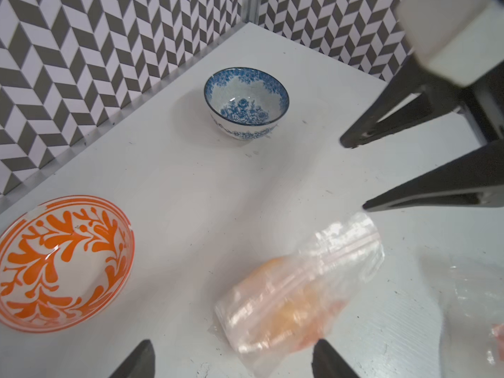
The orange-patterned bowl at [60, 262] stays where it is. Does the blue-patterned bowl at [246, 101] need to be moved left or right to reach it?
Left.

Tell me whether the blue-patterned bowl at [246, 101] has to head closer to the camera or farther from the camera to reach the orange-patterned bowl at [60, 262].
Closer.

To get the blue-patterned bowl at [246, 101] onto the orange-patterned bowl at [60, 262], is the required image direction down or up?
Down.

